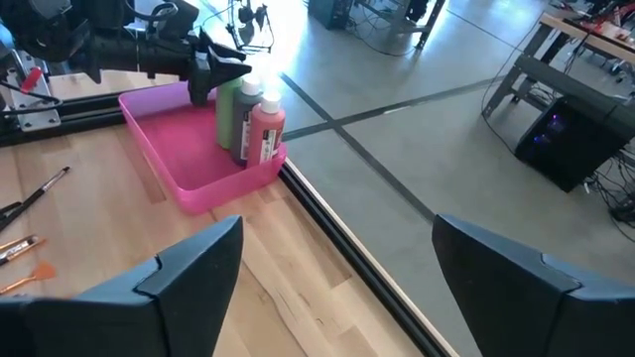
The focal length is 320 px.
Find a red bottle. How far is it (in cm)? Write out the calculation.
Pixel: (268, 113)
Edge pixels: (263, 161), (271, 90)
Size in pixels = √((271 - 263)² + (161 - 90)²) = 71 px
Actual size ≈ 11.1 cm
Depth = focal length · actual size / size in pixels = 320 · 11.1 / 71 = 50.0 cm
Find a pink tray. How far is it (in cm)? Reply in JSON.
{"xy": [173, 127], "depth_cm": 60.3}
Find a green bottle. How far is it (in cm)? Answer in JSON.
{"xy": [225, 88], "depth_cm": 50.0}
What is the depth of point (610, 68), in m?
3.09
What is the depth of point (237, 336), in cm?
38.2
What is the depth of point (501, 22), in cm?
450.7
